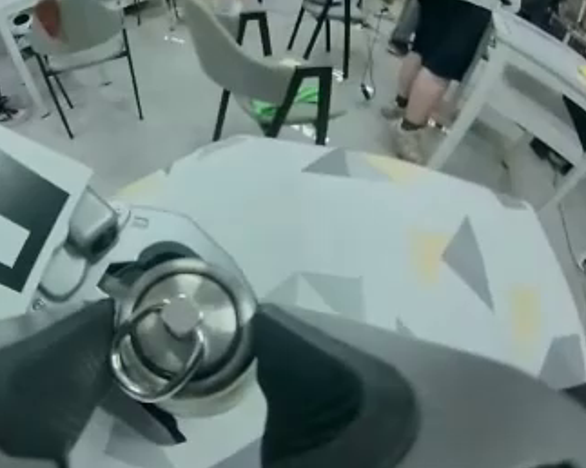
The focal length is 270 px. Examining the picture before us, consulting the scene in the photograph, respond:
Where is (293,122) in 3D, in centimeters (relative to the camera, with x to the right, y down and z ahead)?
(1.3, -34.1, 81.9)

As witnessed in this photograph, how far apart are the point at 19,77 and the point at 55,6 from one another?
1.628m

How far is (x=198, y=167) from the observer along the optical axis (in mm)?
305

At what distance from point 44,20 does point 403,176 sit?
3.987 ft

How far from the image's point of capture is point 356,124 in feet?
5.198

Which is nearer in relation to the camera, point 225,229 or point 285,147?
point 225,229

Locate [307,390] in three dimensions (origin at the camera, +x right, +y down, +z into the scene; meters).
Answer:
(0.007, 0.050, 0.088)

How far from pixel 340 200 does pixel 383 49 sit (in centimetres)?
263.2

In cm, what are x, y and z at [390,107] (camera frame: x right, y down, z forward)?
(65.6, -74.9, 165.7)

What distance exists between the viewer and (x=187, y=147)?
1.240m

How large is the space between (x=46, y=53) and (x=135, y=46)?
1364 mm

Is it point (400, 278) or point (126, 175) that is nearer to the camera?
point (400, 278)

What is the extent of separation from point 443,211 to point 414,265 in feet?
0.301

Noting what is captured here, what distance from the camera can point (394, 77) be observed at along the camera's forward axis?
78.32 inches

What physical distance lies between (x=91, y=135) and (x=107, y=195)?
1.542ft

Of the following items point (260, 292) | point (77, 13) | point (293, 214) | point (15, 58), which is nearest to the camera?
point (260, 292)

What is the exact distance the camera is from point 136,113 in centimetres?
127.7

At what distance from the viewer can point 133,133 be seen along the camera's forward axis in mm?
1206

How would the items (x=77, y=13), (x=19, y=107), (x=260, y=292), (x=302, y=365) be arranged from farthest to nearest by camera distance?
(x=19, y=107) > (x=77, y=13) > (x=260, y=292) > (x=302, y=365)

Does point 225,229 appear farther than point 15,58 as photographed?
No

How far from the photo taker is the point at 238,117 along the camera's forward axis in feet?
4.674

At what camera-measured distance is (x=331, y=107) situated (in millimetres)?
855

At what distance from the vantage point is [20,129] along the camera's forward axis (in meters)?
1.004
